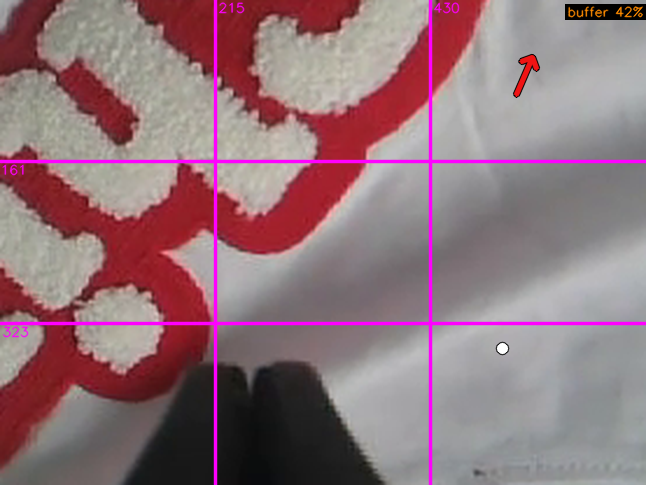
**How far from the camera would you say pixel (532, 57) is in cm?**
24.9

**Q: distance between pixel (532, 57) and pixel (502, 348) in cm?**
6.3

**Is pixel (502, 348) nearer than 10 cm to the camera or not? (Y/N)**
N

